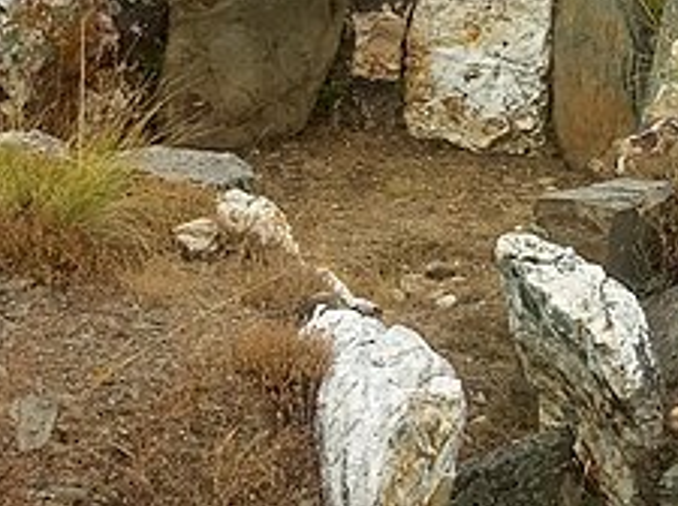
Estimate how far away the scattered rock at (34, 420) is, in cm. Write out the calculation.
Opposite edges: (34, 394), (34, 452)
Physical size ≈ 18.1 cm
Size in pixels = 452 − 394 = 58 px
Focal length ≈ 1350 px
Distance from the camera = focal length × physical size ÷ size in pixels = 1350 × 18.1 ÷ 58 = 421.3 cm
